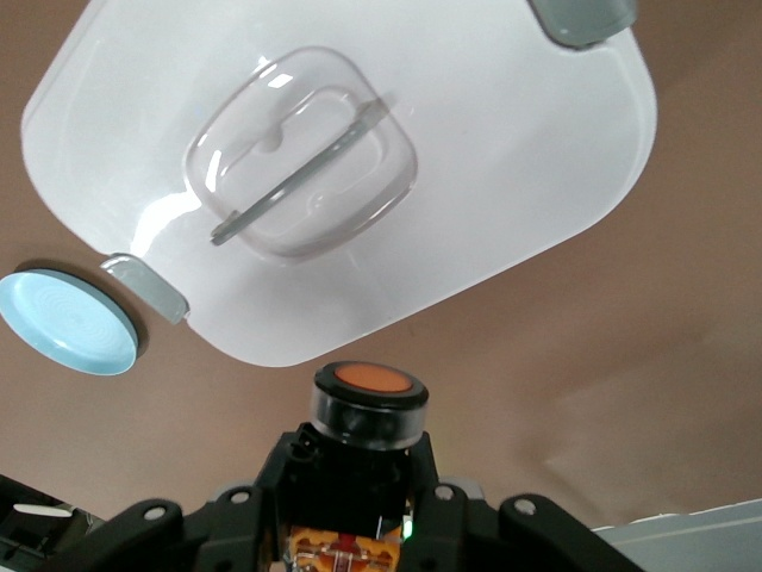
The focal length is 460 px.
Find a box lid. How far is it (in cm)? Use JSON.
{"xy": [500, 155], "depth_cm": 22.7}
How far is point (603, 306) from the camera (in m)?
0.462
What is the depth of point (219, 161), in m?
0.258
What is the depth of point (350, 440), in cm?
12.2
